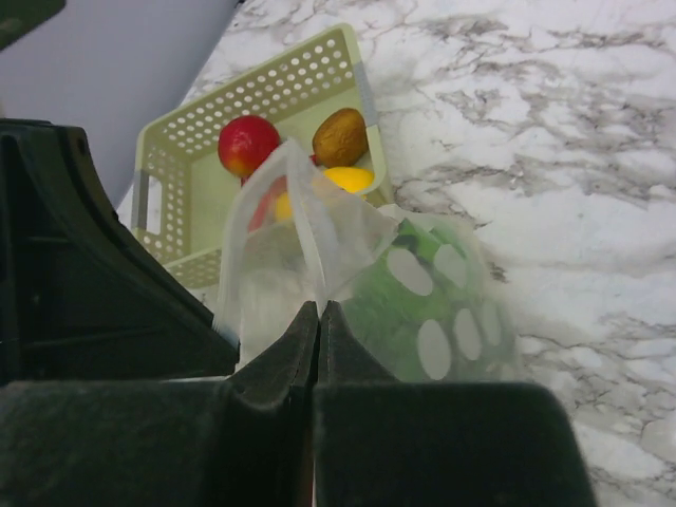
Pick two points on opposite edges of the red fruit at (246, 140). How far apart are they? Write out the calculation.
True size ≈ 6.9 cm
Edges: (223, 165), (266, 121)
Size in pixels = √((266 − 223)² + (165 − 121)²) = 62 px
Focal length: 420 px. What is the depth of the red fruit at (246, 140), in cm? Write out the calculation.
Distance = focal length × true size / size in pixels = 420 × 6.9 / 62 = 46.7 cm
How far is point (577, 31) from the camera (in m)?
0.40
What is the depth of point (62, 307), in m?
0.15
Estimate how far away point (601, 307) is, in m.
0.32
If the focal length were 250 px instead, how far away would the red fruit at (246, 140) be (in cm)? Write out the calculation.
Distance = focal length × true size / size in pixels = 250 × 6.9 / 62 = 27.8 cm
